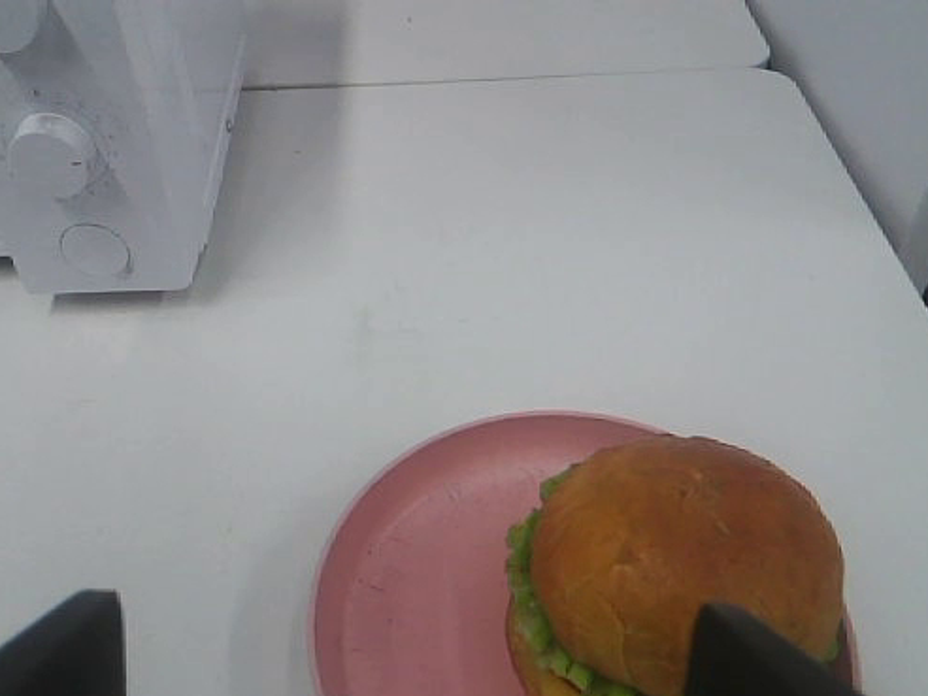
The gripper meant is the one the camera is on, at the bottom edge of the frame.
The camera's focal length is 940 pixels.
What's the approach-axis offset to the burger at (668, 555) from the fingertips (centimeters)?
16
What's the approach-axis offset to the pink plate at (414, 625) from the fingertips (centimeters)?
22
What left-right shift would put the TCP in line with the burger at (668, 555) (centimeters)?
8 right
